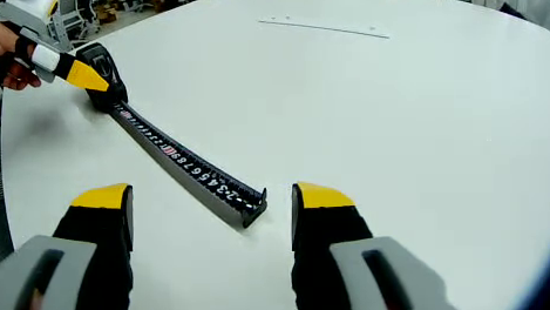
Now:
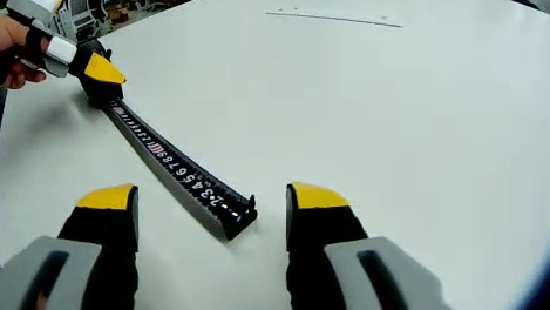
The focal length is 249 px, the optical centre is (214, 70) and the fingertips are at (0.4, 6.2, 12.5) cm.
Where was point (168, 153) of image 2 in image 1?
[181, 154]
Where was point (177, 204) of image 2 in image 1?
[195, 200]
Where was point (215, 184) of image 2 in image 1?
[229, 181]
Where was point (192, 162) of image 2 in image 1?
[206, 162]
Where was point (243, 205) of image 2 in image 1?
[256, 197]
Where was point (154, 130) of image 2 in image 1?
[164, 134]
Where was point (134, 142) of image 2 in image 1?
[146, 145]
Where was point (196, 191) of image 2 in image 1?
[212, 188]
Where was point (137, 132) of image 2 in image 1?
[148, 135]
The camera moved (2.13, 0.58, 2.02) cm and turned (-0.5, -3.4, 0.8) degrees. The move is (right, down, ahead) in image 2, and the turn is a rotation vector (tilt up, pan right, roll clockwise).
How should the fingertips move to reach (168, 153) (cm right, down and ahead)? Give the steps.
Same point in image 1: (181, 154)
Lens distortion: small
Corrected for the turn = (181, 154) rotated by (0.5, 3.4, -0.8) degrees = (197, 151)
Disparity in x = 197 - 168 = 29 px
Pixels from centre = 197 - 214 = -17 px
Depth = (focal length * move right - pixels from centre * move ahead) / disparity = (249 * 2.13 - (-17) * 2.02) / 29 = (530.37 - (-34.34)) / 29 = 564.71 / 29 = 19.5 cm
Right of the camera: about -3.8 cm
Down from the camera: about 6.8 cm
From the fingertips = (right, down, depth) - fingertips = (-3.8, 6.8, 19.5) - (0.4, 6.2, 12.5) = (-4.2, 0.6, 7.0) cm
Would closing now pinch that exact spot? no
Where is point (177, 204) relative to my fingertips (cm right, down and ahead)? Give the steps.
Same point in image 1: (195, 200)
Lens distortion: large, but it mostly cancels out here
Corrected for the turn = (195, 200) rotated by (0.5, 3.4, -0.8) degrees = (212, 197)
Disparity in x = 212 - 177 = 35 px
Pixels from centre = 212 - 214 = -2 px
Depth = (focal length * move right - pixels from centre * move ahead) / disparity = (249 * 2.13 - (-2) * 2.02) / 35 = (530.37 - (-4.04)) / 35 = 534.41 / 35 = 15.3 cm
Right of the camera: about -2.5 cm
Down from the camera: about 9.3 cm
From the fingertips = (right, down, depth) - fingertips = (-2.5, 9.3, 15.3) - (0.4, 6.2, 12.5) = (-2.9, 3.1, 2.8) cm
Would closing now pinch that exact spot? no
